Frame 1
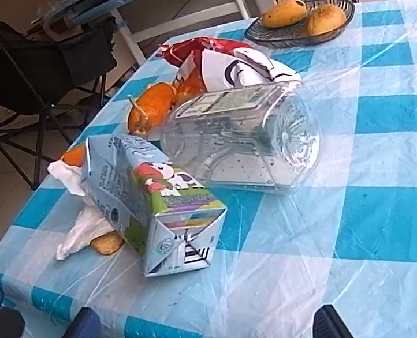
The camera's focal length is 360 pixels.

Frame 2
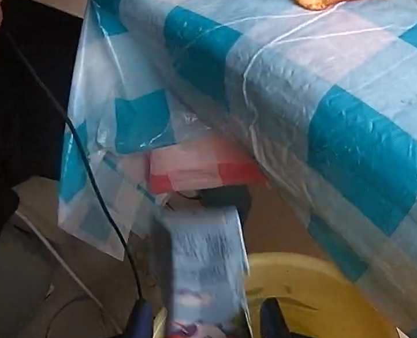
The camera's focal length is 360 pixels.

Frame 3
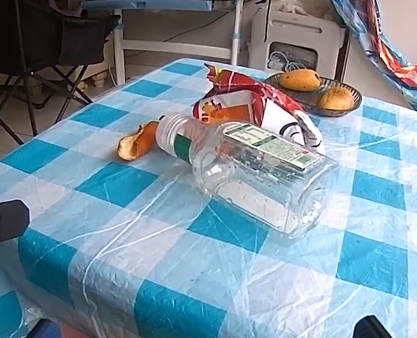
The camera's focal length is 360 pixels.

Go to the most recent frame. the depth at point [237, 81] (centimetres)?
32.7 cm
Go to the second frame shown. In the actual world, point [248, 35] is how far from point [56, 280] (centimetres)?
55.8 cm
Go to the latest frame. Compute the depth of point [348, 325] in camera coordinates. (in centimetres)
17.7 cm
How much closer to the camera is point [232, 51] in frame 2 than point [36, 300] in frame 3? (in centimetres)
11.4 cm
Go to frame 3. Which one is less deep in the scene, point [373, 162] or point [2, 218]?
point [2, 218]
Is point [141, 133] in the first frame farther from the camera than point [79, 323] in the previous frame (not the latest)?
no
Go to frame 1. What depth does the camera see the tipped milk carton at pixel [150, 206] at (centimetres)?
17.7 cm
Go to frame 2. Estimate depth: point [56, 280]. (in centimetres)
56.6 cm
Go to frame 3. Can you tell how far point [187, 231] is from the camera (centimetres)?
24.7 cm
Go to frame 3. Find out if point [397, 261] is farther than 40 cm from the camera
no
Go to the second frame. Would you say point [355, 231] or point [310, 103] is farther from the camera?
point [355, 231]
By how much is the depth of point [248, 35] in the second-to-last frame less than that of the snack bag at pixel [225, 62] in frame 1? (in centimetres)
10.3 cm
